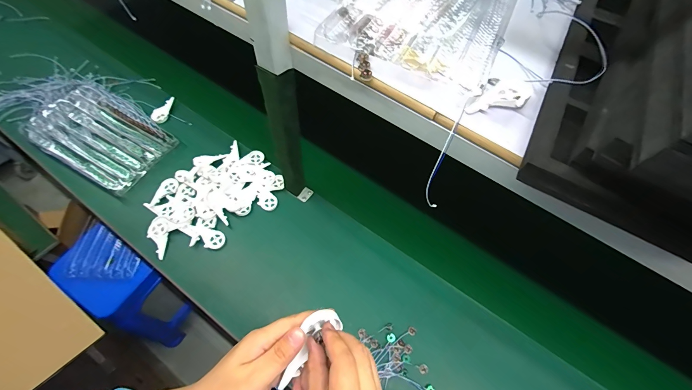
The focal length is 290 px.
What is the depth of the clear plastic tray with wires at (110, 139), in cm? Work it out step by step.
Edges: (41, 106), (149, 170)
Actual span ≈ 36.1 cm
Span in the image = √((149 - 41)² + (170 - 106)²) = 126 px
Depth = focal length × actual span / span in the image = 290 × 36.1 / 126 = 83.1 cm
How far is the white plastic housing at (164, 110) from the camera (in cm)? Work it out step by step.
Edges: (150, 117), (174, 99)
Actual span ≈ 9.5 cm
Span in the image = √((174 - 150)² + (117 - 99)²) = 30 px
Depth = focal length × actual span / span in the image = 290 × 9.5 / 30 = 91.8 cm
